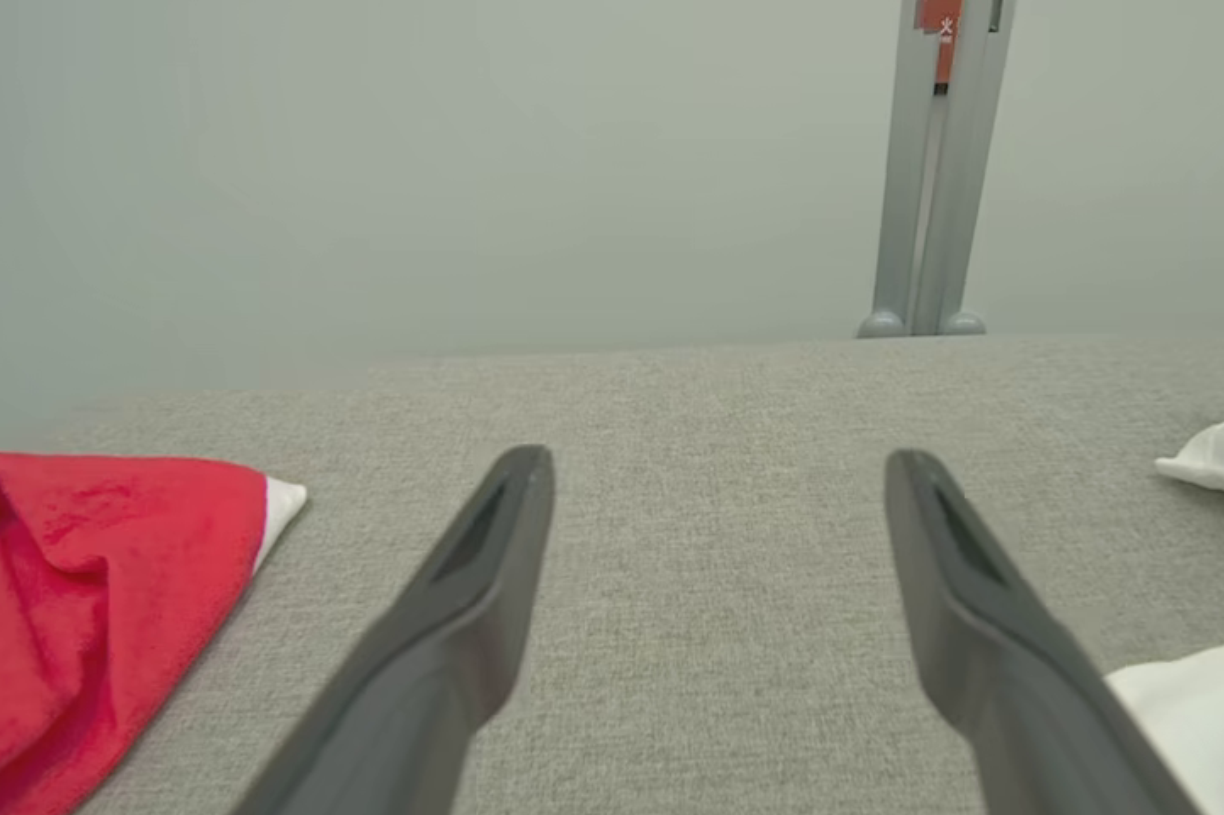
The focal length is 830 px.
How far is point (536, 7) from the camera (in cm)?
58.0
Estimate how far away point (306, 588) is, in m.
0.260
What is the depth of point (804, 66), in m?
0.609
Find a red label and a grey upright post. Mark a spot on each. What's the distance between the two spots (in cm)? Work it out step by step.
Red label: at (946, 9), depth ≈ 59.0 cm
Grey upright post: at (923, 187), depth ≈ 66.2 cm
Gap in the image plane ≈ 10.7 cm
Depth gap = 66.2 − 59.0 = 7.2 cm
Straight-line distance = √(gap in the image plane² + depth gap²) = √(10.7² + 7.2²) = 12.9 cm
